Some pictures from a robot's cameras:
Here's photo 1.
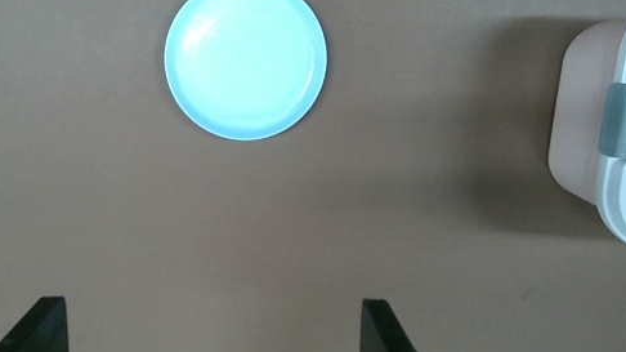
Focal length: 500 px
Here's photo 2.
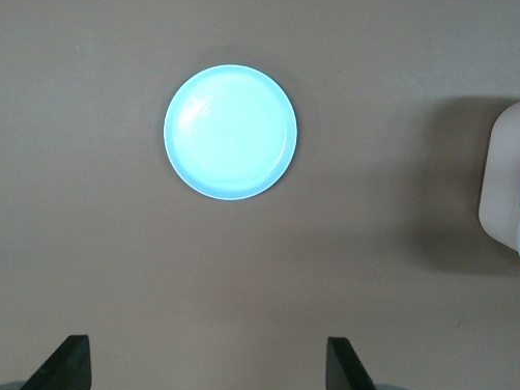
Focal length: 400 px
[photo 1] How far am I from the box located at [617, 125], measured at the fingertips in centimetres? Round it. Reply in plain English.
43 cm in a straight line.
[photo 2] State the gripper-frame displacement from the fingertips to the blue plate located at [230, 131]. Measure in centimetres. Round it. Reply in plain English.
Looks like 1 cm right, 13 cm up and 42 cm forward.
